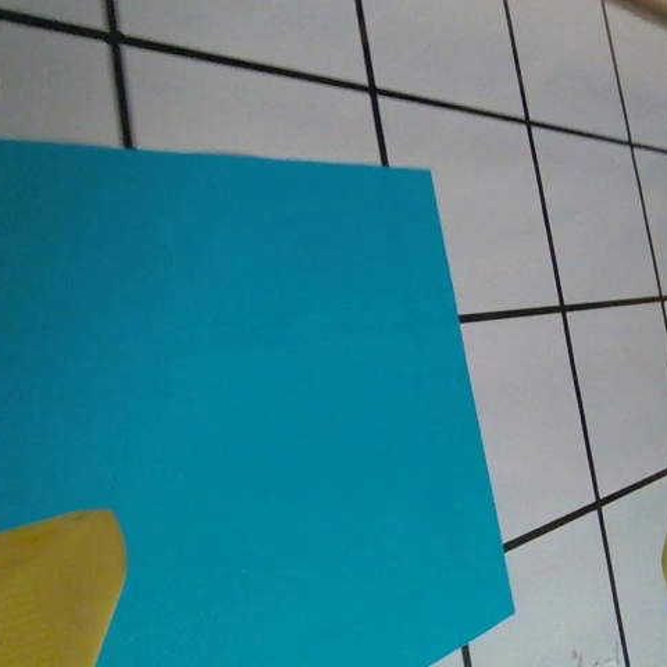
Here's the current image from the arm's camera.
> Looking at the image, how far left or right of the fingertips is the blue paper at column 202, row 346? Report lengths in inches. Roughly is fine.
Left 2 in
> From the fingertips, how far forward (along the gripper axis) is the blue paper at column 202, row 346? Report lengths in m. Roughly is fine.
0.09 m
